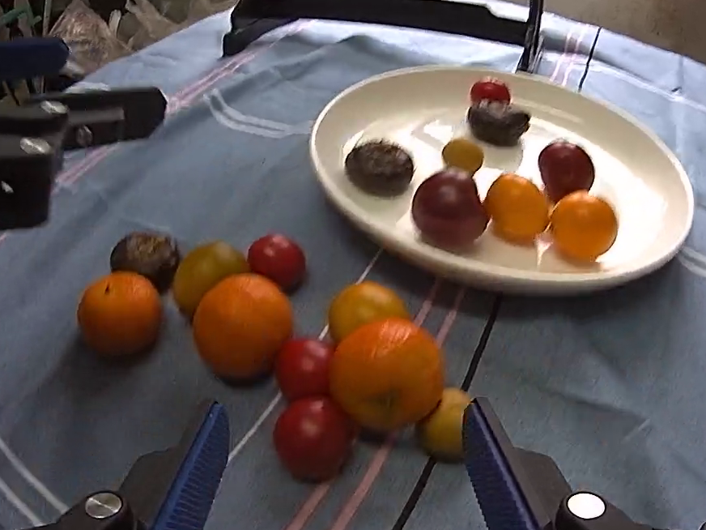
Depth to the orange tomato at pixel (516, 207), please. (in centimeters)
~25.9 centimeters.
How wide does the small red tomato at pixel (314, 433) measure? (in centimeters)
~3.0 centimeters.
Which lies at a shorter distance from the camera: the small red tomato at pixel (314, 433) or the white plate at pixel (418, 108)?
The small red tomato.
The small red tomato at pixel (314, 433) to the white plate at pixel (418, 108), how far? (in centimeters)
~28.7 centimeters.
